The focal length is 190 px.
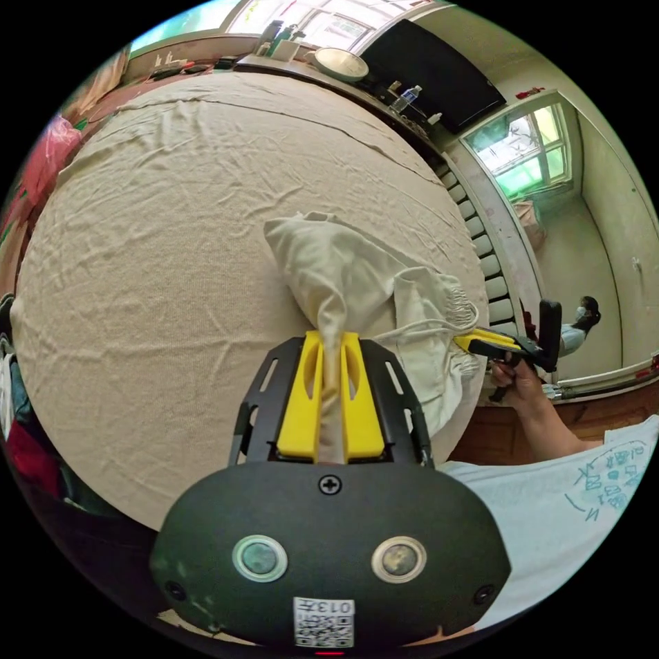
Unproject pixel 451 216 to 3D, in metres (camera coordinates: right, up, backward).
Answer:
(0.466, 0.441, -0.591)

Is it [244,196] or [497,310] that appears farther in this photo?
[497,310]

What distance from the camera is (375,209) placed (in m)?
0.33

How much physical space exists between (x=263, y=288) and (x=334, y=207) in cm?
18.9

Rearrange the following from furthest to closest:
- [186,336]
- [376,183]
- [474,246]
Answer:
[474,246]
[376,183]
[186,336]

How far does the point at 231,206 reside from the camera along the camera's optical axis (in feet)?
0.65

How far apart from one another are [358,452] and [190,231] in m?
0.25

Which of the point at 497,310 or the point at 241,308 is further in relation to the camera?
the point at 497,310

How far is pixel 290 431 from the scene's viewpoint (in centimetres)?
6.6

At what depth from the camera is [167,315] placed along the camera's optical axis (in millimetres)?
148

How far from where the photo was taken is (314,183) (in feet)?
0.89

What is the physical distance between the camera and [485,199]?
32.02 inches

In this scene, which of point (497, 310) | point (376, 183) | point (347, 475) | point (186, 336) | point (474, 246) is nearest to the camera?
point (347, 475)

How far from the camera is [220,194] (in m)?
0.19

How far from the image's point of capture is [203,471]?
13.3 cm

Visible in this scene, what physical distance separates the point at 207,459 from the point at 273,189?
1.107 ft

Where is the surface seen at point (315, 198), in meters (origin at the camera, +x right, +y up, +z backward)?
(-0.022, 0.204, -0.264)

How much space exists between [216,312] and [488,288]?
1.25 meters

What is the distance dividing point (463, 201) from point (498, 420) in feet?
4.88

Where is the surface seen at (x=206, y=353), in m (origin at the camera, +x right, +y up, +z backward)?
(-0.116, -0.021, -0.162)

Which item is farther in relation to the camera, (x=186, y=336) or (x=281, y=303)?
(x=281, y=303)

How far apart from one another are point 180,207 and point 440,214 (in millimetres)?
701

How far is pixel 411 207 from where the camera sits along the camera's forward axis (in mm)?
418
